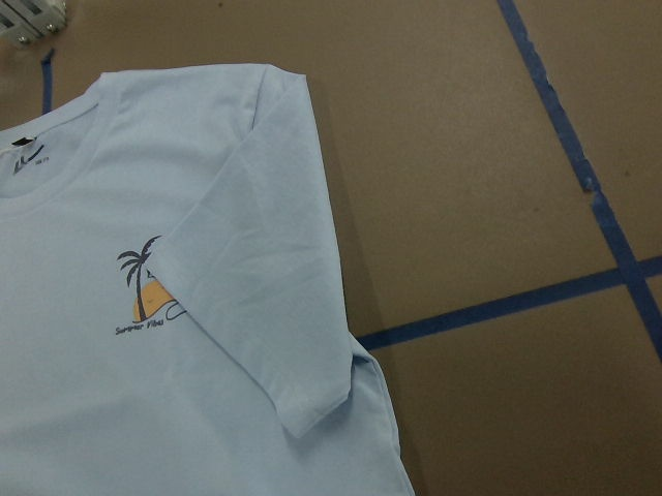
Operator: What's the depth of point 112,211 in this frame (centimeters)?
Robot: 38.0
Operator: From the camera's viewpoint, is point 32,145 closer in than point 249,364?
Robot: no
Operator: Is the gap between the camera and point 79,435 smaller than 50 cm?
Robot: yes
